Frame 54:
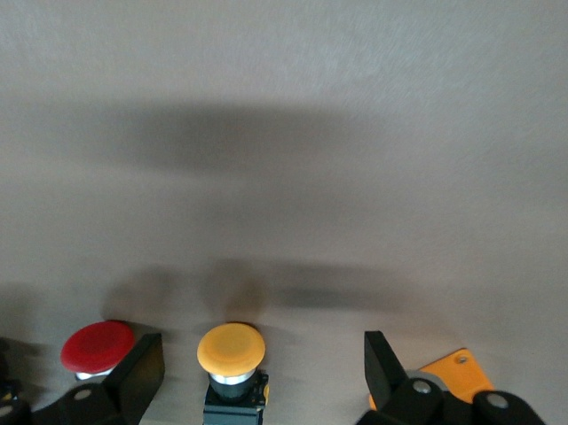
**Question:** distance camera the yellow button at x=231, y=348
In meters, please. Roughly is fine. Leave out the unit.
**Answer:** 0.20

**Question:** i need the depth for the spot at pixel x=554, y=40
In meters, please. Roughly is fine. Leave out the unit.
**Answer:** 0.16

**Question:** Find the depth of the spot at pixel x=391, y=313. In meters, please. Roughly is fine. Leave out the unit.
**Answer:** 0.21

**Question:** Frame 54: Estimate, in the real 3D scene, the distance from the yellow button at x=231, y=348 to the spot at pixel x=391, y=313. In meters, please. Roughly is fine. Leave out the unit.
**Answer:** 0.10

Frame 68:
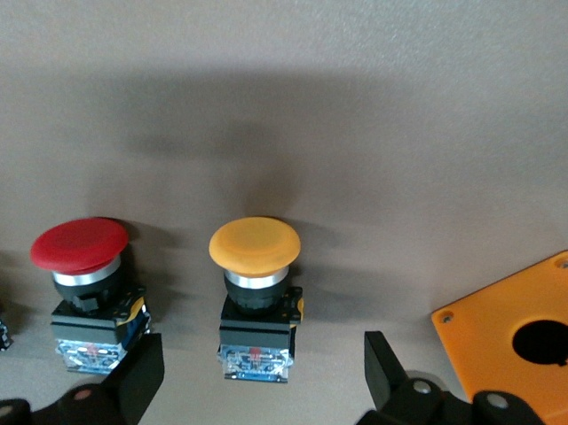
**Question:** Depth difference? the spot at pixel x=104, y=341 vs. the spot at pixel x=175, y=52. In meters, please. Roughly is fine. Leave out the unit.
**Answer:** 0.03

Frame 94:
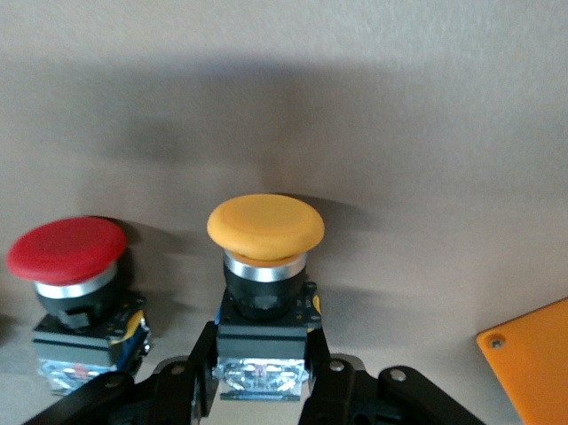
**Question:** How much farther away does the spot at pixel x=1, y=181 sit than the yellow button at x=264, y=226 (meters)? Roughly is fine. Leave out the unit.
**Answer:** 0.03

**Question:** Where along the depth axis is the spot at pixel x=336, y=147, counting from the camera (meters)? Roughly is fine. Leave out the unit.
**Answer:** 0.12

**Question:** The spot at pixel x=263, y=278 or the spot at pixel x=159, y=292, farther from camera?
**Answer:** spot at pixel x=159, y=292

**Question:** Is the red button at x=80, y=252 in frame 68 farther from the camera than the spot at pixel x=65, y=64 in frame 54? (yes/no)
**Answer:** No

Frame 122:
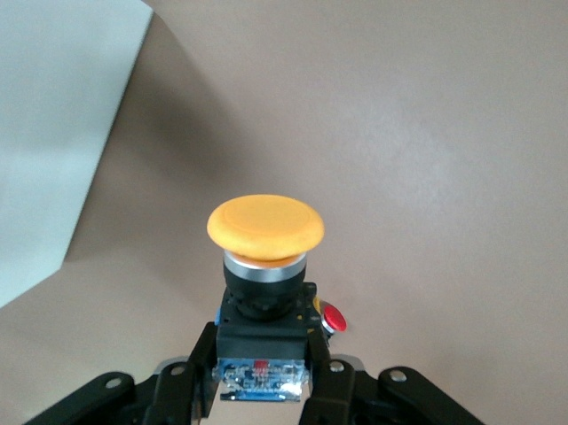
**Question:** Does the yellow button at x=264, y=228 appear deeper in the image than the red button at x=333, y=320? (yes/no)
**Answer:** No

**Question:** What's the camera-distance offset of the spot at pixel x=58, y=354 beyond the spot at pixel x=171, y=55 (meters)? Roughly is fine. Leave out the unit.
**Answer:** 0.13

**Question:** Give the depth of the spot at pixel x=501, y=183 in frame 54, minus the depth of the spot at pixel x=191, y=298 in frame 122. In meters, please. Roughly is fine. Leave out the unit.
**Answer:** -0.29

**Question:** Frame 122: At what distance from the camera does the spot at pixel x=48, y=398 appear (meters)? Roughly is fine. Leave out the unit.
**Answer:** 0.53

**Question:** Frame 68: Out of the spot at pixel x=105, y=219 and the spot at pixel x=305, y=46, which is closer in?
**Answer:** spot at pixel x=305, y=46

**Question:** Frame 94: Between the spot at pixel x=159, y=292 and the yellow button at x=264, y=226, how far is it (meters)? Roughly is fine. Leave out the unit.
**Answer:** 0.08

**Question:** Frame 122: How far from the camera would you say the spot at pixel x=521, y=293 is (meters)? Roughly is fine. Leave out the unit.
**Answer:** 0.45

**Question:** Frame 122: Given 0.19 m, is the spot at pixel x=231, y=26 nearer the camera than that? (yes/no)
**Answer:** No

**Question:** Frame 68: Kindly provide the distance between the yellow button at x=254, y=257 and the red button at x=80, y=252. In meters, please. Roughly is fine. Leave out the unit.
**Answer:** 0.08

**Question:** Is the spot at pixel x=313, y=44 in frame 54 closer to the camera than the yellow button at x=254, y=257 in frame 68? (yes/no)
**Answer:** No

